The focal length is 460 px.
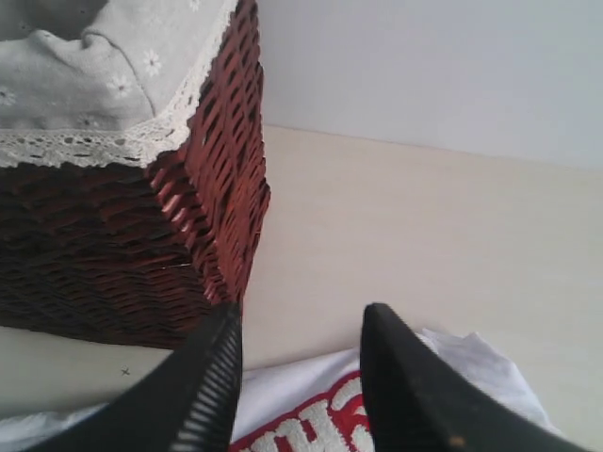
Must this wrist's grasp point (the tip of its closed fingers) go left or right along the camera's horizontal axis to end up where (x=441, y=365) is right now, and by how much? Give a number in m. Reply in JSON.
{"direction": "right", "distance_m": 0.025}

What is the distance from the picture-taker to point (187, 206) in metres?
0.269

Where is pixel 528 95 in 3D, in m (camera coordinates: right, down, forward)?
(0.261, -0.127, 0.537)

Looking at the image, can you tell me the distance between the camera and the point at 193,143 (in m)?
0.250

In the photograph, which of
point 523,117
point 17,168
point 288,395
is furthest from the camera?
point 523,117

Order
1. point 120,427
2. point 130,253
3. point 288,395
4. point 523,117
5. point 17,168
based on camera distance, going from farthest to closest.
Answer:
point 523,117 > point 288,395 > point 130,253 > point 17,168 > point 120,427

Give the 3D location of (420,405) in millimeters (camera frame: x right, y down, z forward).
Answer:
(19, 31, 73)

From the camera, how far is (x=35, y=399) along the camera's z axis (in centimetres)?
45.3

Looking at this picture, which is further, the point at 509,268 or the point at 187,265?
the point at 509,268

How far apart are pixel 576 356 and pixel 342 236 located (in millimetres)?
265

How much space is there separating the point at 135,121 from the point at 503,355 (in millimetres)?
409

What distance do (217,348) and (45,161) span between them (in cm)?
16.6

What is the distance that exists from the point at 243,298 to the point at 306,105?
271 millimetres

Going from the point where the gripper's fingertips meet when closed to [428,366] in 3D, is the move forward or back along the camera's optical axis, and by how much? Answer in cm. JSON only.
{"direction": "back", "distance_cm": 3.5}

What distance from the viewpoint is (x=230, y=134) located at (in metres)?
0.328

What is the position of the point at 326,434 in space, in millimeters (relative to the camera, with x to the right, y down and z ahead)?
(23, 200, 410)

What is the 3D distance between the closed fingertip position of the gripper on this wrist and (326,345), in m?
0.373

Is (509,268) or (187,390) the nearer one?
(187,390)

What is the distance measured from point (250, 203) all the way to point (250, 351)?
151mm

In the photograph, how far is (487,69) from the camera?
20.53 inches

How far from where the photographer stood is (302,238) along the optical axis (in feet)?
1.826

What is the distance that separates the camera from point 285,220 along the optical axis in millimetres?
573

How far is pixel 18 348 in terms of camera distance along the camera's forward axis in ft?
1.585

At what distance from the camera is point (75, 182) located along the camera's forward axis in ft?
0.752

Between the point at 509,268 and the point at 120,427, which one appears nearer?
the point at 120,427

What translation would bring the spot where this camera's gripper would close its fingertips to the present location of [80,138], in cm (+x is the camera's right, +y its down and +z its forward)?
(-9.6, -6.3, 8.1)

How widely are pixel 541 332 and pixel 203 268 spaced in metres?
0.356
